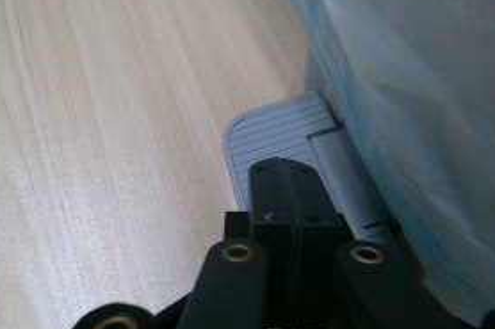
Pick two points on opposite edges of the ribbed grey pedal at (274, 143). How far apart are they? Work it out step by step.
Physical span: about 3.4 cm
Edges: (228, 170), (330, 112)
Span in pixels = sqrt((330 - 228)^2 + (170 - 112)^2) = 117 px
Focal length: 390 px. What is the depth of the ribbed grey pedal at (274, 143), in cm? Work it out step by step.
Distance from the camera = focal length * physical span / span in pixels = 390 * 3.4 / 117 = 11.3 cm
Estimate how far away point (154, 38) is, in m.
0.166
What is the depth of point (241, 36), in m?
0.167
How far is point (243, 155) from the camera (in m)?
0.109
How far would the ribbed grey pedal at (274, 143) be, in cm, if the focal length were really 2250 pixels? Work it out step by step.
Distance from the camera = focal length * physical span / span in pixels = 2250 * 3.4 / 117 = 65.4 cm
